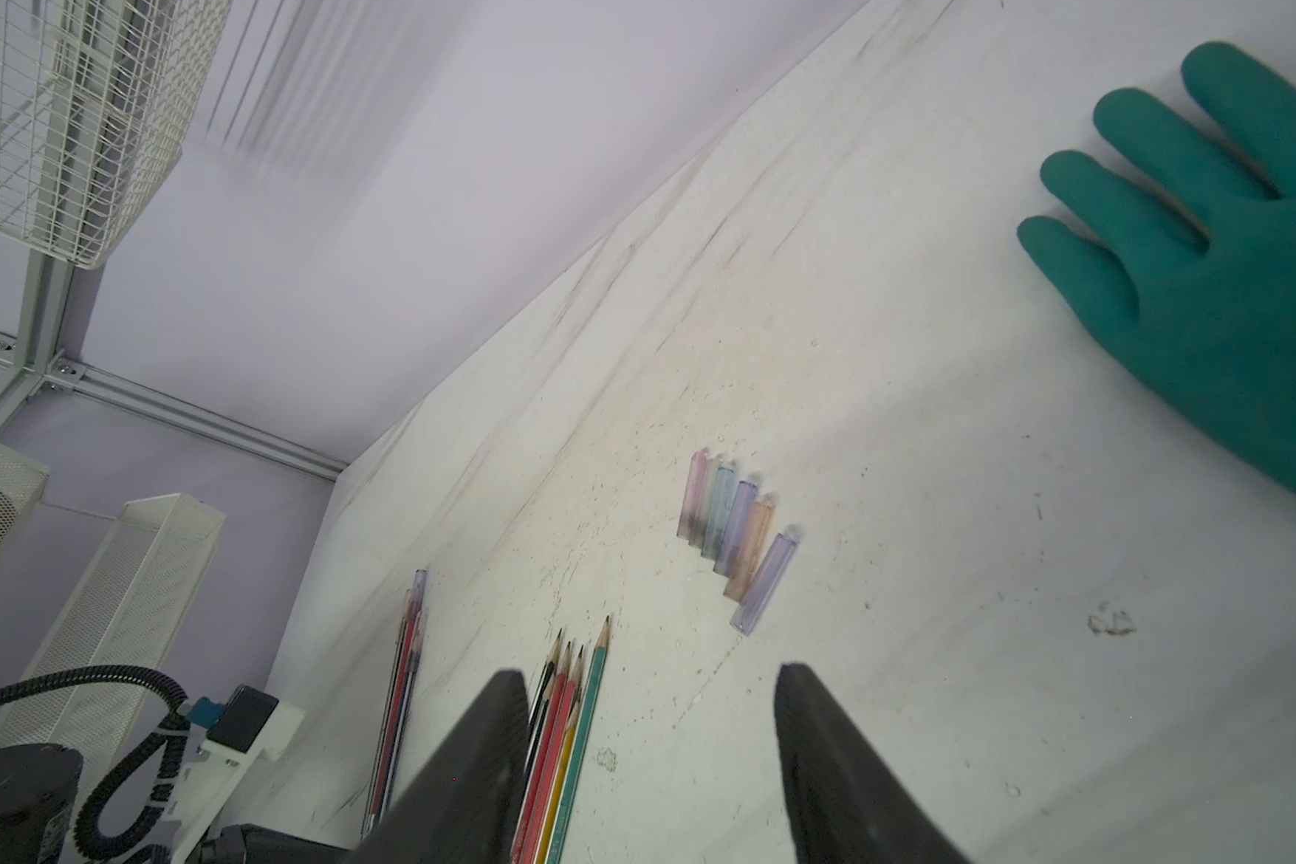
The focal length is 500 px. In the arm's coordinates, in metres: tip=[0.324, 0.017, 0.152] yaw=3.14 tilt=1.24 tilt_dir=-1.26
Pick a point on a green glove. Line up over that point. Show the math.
Green glove: pixel (1222, 305)
Going straight down, the gripper lands at: (906, 756)
Error right in the picture ≈ 0.134 m
Error up in the picture ≈ 0.100 m
Picture right, in the arm's axes = (cos(yaw), sin(yaw)) = (cos(3.14), sin(3.14)) = (-1.000, 0.002)
Picture up, in the arm's axes = (-sin(yaw), cos(yaw)) = (-0.002, -1.000)
Move = error right · picture right + error up · picture up = 0.134 · (-1.000, 0.002) + 0.100 · (-0.002, -1.000) = (-0.134, -0.100) m
Goal = tip + move = (0.324, 0.017) + (-0.134, -0.100) = (0.190, -0.083) m
Length of the move = √((-0.134)² + (-0.100)²) = 0.167 m
Lined up before the move (within 0.02 m)? 0.167 ≥ 0.02, so no
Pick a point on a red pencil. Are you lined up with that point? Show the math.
Red pencil: pixel (562, 674)
Going straight down, the gripper lands at: (906, 756)
Error right in the picture ≈ -0.188 m
Error up in the picture ≈ 0.048 m
Picture right, in the arm's axes = (cos(yaw), sin(yaw)) = (cos(3.14), sin(3.14)) = (-1.000, 0.002)
Picture up, in the arm's axes = (-sin(yaw), cos(yaw)) = (-0.002, -1.000)
Move = error right · picture right + error up · picture up = -0.188 · (-1.000, 0.002) + 0.048 · (-0.002, -1.000) = (0.188, -0.048) m
Goal = tip + move = (0.324, 0.017) + (0.188, -0.048) = (0.512, -0.031) m
Length of the move = √(0.188² + (-0.048)²) = 0.194 m
Lined up (within 0.02 m)? 0.194 ≥ 0.02, so no
